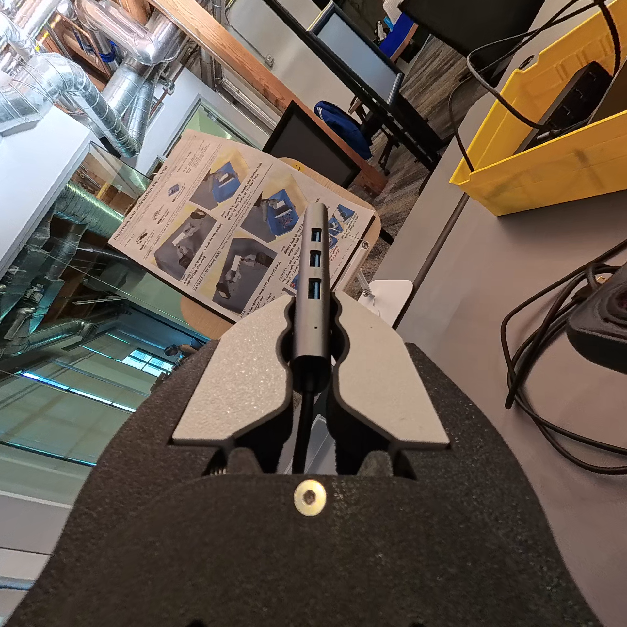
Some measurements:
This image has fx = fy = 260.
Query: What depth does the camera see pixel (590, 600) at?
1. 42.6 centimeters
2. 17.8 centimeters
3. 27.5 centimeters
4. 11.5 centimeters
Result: 2
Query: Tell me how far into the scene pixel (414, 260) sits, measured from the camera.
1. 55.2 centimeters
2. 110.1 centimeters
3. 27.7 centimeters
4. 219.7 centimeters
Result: 1
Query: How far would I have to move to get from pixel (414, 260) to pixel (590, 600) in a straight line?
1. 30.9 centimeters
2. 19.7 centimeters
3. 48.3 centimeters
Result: 3
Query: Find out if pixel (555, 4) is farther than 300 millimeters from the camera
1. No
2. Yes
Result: 2
